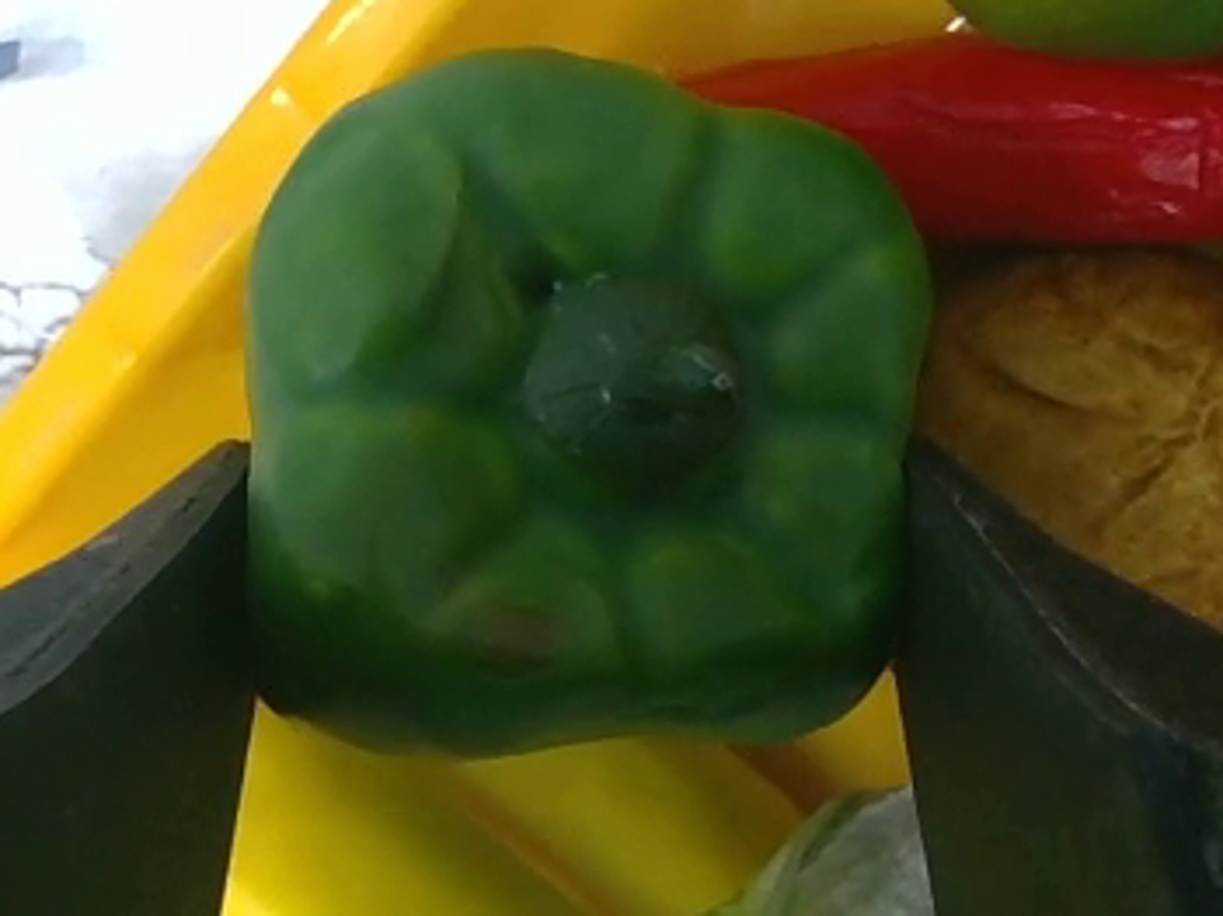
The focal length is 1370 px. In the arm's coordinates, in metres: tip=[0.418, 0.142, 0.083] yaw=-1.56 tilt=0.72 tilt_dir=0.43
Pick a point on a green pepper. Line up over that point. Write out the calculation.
Green pepper: pixel (590, 325)
Spot straight below the gripper: (587, 470)
Offset right in the image: about 0.011 m
Offset up in the image: about 0.024 m
Image right, in the arm's axes = (cos(yaw), sin(yaw)) = (cos(-1.56), sin(-1.56)) = (0.011, -1.000)
Image up, in the arm's axes = (-sin(yaw), cos(yaw)) = (1.000, 0.011)
Move = offset right * image right + offset up * image up = 0.011 * (0.011, -1.000) + 0.024 * (1.000, 0.011) = (0.024, -0.011) m
Goal = tip + move = (0.418, 0.142) + (0.024, -0.011) = (0.442, 0.131) m
Length of the move = sqrt(0.024^2 + (-0.011)^2) = 0.026 m
Lined up to begin with (within 0.02 m)? 0.026 >= 0.02, so no
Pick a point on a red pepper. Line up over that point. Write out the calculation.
Red pepper: pixel (1008, 144)
Spot straight below the gripper: (587, 470)
Offset right in the image: about 0.040 m
Offset up in the image: about 0.034 m
Image right, in the arm's axes = (cos(yaw), sin(yaw)) = (cos(-1.56), sin(-1.56)) = (0.011, -1.000)
Image up, in the arm's axes = (-sin(yaw), cos(yaw)) = (1.000, 0.011)
Move = offset right * image right + offset up * image up = 0.040 * (0.011, -1.000) + 0.034 * (1.000, 0.011) = (0.034, -0.040) m
Goal = tip + move = (0.418, 0.142) + (0.034, -0.040) = (0.452, 0.102) m
Length of the move = sqrt(0.034^2 + (-0.040)^2) = 0.052 m
Lined up to begin with (within 0.02 m)? 0.052 >= 0.02, so no
